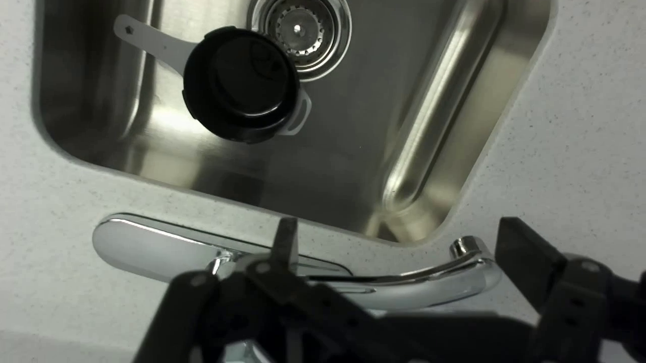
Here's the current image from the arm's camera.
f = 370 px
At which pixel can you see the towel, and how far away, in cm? not in this picture
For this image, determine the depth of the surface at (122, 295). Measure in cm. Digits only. 37.7
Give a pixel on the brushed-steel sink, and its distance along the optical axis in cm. (353, 166), 50.0 cm
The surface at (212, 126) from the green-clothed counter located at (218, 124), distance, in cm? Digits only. not visible
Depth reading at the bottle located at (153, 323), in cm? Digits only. can't see any bottle
